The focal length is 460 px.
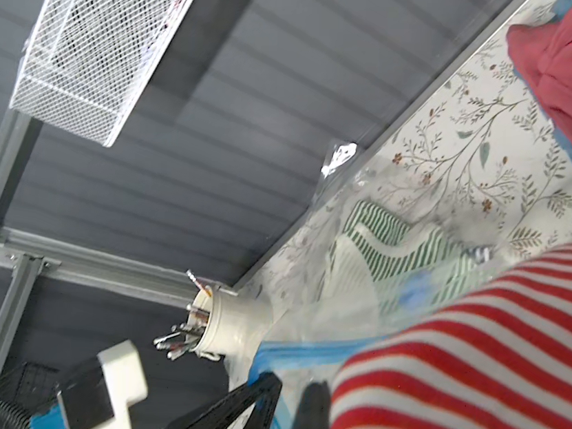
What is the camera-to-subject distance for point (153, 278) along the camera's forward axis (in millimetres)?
977

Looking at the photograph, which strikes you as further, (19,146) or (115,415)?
(19,146)

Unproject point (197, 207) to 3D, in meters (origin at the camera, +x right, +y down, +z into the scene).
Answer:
(-0.149, -0.016, 0.848)

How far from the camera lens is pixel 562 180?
424mm

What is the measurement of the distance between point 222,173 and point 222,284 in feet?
1.058

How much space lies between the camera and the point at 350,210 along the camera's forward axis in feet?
2.385

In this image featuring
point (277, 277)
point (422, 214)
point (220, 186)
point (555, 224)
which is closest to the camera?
point (555, 224)

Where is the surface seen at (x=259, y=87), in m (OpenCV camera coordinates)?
(-0.035, -0.169, 0.649)

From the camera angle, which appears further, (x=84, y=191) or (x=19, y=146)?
(x=84, y=191)

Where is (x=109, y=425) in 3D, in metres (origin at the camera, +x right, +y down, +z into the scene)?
(-0.099, 0.111, 0.301)

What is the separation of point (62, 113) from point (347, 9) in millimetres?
343

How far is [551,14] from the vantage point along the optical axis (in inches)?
18.54

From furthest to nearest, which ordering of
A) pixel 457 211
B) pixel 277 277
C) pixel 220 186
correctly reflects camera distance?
pixel 277 277, pixel 220 186, pixel 457 211

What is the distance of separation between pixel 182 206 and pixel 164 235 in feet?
0.297

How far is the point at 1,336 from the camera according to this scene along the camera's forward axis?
0.819 m

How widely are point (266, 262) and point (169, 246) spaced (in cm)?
18.5

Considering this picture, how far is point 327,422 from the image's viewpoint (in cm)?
8.3

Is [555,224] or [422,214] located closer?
[555,224]

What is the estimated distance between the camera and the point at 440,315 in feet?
0.296

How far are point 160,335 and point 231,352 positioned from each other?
0.215m

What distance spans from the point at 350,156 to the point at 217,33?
0.277 meters

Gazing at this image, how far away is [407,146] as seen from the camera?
2.118 feet

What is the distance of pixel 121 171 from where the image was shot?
30.41 inches
